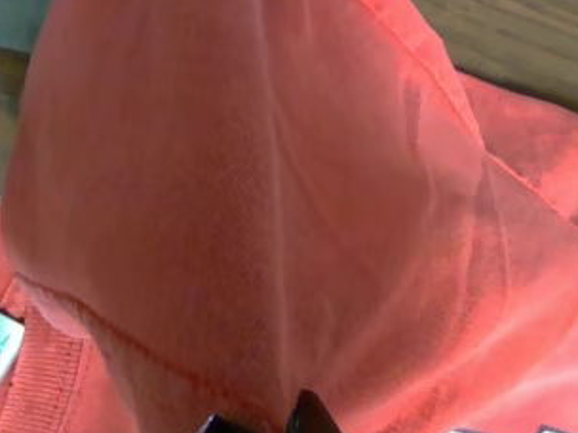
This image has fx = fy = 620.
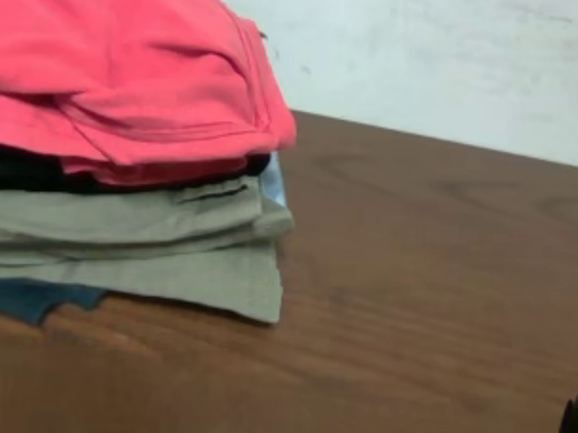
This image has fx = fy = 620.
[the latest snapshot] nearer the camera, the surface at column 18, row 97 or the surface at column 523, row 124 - the surface at column 18, row 97
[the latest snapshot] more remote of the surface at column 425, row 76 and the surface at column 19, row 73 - the surface at column 425, row 76
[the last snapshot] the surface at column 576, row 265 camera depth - 0.478 meters
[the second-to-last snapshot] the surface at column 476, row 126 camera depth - 0.229 meters
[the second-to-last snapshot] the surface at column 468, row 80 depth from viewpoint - 0.232 meters
